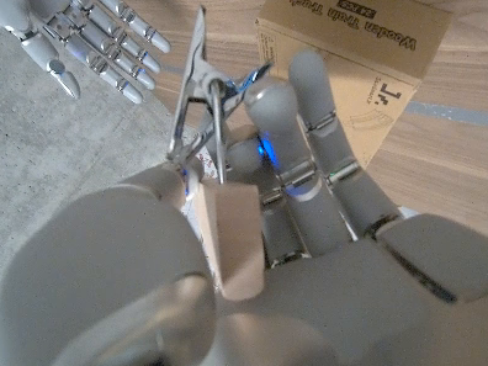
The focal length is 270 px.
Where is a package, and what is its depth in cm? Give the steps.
Pixel: (375, 32)
Opposite edges: (265, 2), (413, 93)
Size in the image = sqrt((413 - 265)^2 + (93 - 2)^2) = 174 px
Actual size: about 14.0 cm
Distance from the camera = focal length * actual size / size in the image = 270 * 14.0 / 174 = 21.7 cm
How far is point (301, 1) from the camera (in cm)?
22.9
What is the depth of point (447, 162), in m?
0.355
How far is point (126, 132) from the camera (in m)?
0.831
